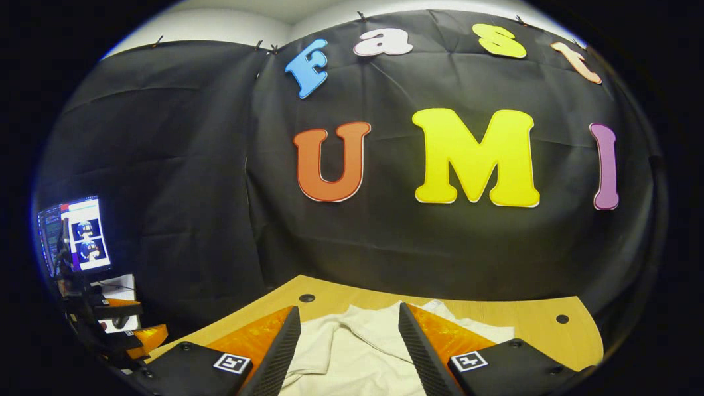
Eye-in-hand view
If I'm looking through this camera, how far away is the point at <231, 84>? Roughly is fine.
The point at <231, 84> sits about 70 centimeters away.
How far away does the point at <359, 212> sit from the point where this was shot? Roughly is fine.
The depth is 68 centimeters.
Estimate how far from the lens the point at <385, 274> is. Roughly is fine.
I'd say 65 centimeters.
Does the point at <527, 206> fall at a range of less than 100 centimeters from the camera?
yes
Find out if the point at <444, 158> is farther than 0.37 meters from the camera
yes
